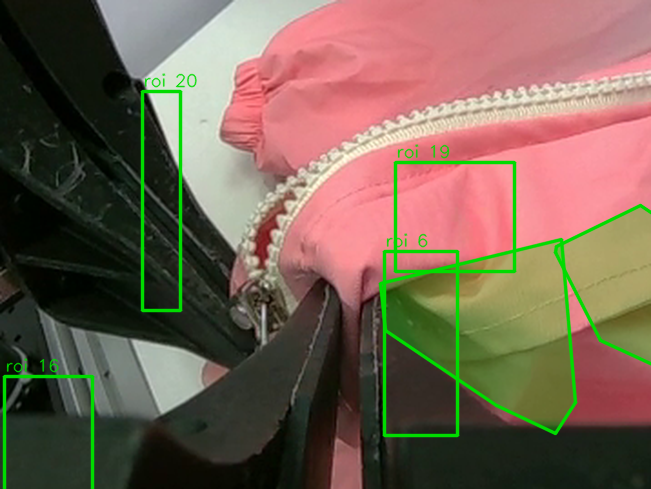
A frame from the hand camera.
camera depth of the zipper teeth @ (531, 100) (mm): 156
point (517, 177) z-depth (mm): 146
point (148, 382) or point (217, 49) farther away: point (217, 49)
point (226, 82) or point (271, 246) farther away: point (226, 82)
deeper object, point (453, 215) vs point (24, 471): point (453, 215)
